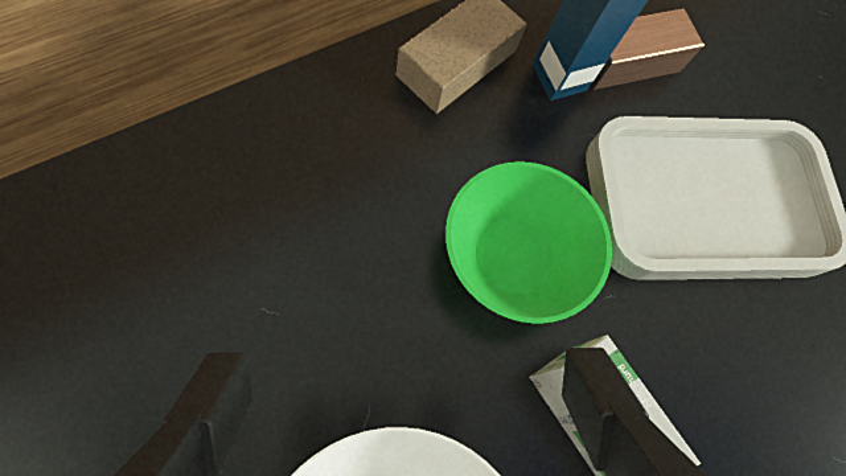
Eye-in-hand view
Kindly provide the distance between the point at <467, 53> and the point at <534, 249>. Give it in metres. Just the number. 0.11
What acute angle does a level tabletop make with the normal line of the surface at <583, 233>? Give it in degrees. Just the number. 32
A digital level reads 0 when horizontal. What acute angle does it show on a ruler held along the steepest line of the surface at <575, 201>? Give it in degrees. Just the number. 62
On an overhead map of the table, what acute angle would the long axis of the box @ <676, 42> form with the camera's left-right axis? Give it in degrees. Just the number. 17
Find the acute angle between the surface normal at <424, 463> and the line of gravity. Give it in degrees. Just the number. 36
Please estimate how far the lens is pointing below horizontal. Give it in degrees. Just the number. 70
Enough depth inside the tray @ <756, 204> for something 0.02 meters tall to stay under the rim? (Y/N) N
